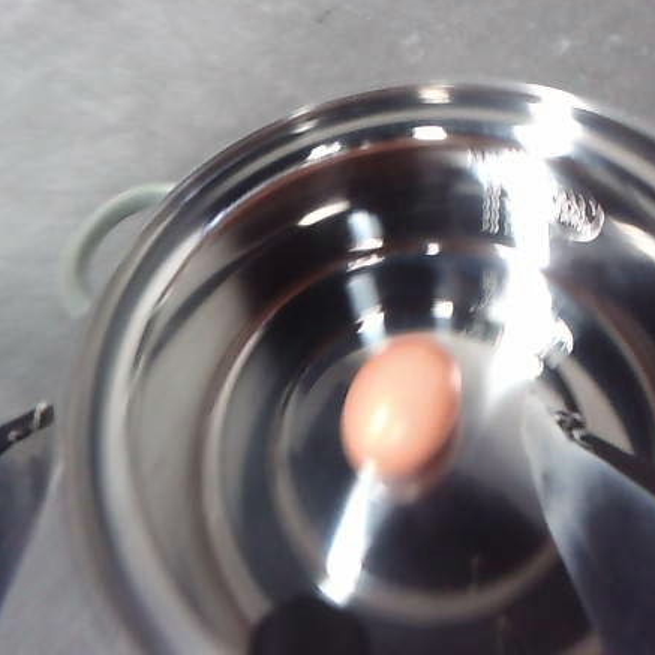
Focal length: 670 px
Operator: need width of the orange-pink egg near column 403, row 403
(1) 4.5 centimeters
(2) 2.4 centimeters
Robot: 1
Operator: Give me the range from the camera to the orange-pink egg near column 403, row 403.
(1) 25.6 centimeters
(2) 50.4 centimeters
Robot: 1
